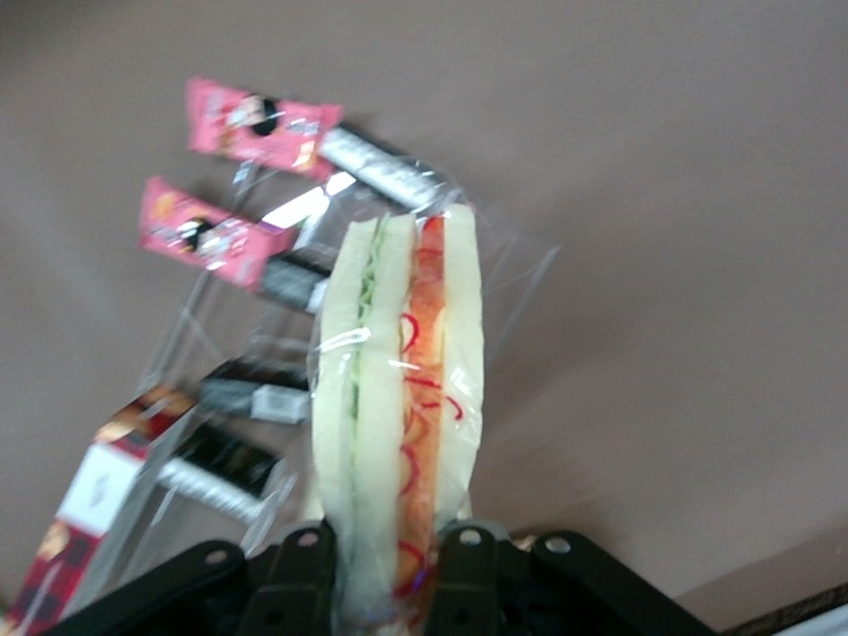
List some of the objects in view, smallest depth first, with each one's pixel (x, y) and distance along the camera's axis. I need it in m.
1. pink snack packet: [240, 125]; 0.386 m
2. red checkered box: [107, 493]; 0.400 m
3. pink snack packet: [180, 225]; 0.403 m
4. clear plastic container: [217, 322]; 0.485 m

